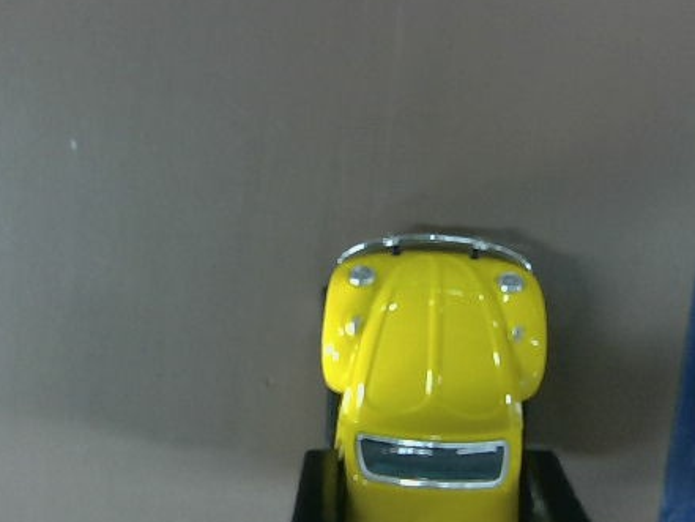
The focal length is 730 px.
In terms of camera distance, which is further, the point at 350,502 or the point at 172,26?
the point at 172,26

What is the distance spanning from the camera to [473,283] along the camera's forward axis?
14.9 cm

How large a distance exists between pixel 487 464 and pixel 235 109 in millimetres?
95

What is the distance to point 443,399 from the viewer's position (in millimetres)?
143

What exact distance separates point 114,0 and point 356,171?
0.067 m

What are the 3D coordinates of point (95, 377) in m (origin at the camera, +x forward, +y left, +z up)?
(0.178, 0.060, -0.028)

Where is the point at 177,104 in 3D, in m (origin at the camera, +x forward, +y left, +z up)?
(0.168, 0.039, 0.036)

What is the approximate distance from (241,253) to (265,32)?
0.168 ft

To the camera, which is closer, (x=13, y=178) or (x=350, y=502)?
(x=350, y=502)

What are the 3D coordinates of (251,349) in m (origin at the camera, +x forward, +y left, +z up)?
(0.175, 0.023, -0.021)

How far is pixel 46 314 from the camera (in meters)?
0.177

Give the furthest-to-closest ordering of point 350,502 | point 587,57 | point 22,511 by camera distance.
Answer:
point 22,511 → point 587,57 → point 350,502

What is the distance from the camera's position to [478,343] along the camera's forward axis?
14.5 cm

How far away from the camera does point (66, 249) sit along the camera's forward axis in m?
0.174

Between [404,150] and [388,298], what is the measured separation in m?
0.038

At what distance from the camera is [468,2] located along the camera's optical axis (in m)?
0.161

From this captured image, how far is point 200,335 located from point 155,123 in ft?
0.166

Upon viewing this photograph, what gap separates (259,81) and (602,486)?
0.126 m

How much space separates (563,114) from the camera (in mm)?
164

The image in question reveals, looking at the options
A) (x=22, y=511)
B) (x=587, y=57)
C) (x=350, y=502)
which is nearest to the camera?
(x=350, y=502)

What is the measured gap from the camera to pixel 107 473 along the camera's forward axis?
0.182m

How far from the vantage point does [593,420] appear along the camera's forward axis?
173 millimetres
